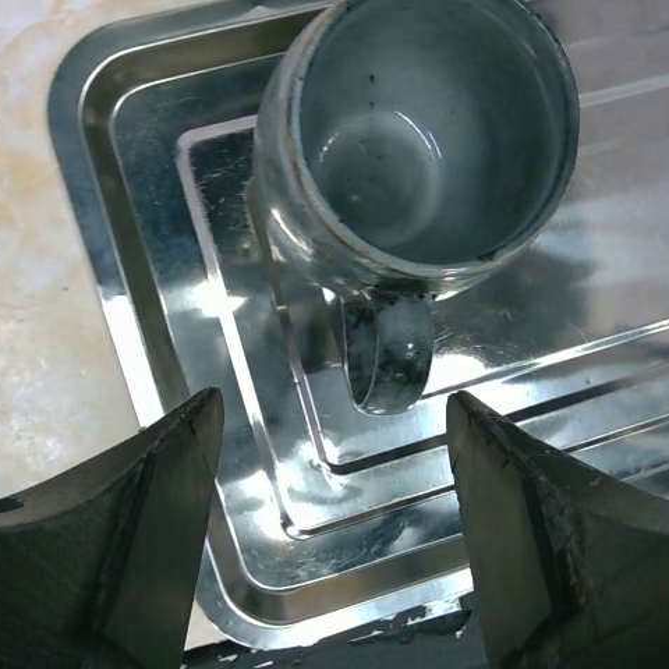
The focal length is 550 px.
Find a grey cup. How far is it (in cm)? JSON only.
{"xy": [416, 140], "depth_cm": 22.3}
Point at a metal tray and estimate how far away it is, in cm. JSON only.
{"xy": [618, 340], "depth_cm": 24.8}
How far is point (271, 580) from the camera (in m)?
0.237
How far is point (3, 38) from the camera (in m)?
0.204
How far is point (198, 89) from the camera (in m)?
0.213
